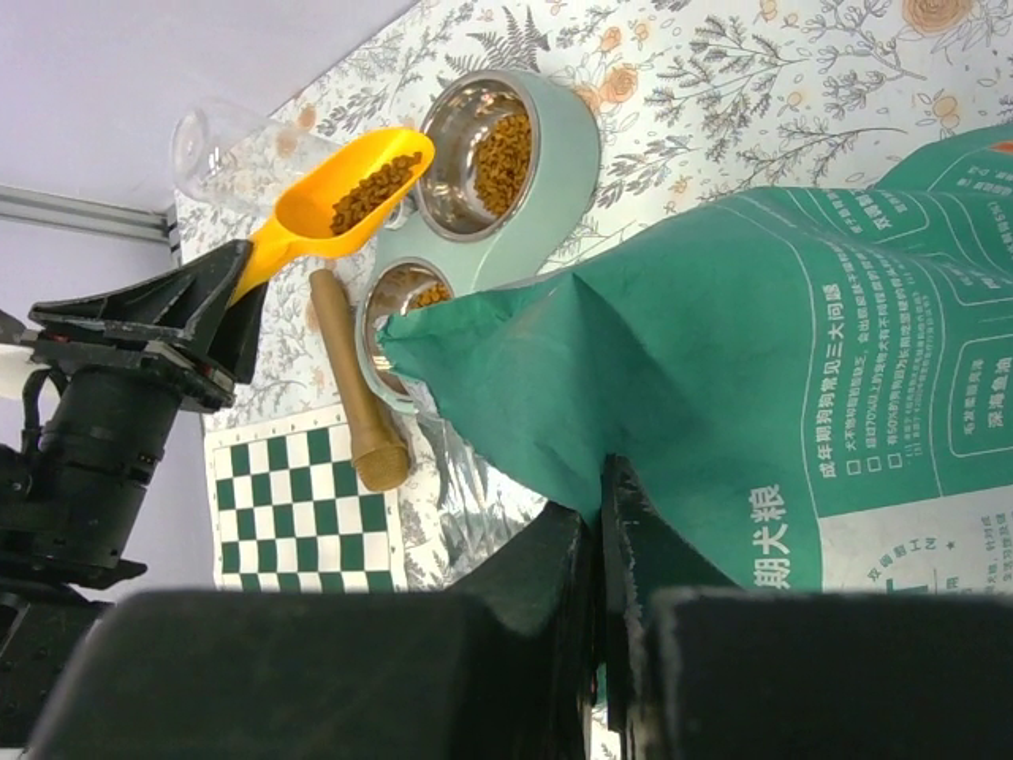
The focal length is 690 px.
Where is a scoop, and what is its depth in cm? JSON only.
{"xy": [293, 236], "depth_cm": 43.9}
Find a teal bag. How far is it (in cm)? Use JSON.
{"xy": [917, 376], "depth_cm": 15.7}
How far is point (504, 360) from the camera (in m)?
0.13
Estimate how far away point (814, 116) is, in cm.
45.0
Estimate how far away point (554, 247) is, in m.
0.55
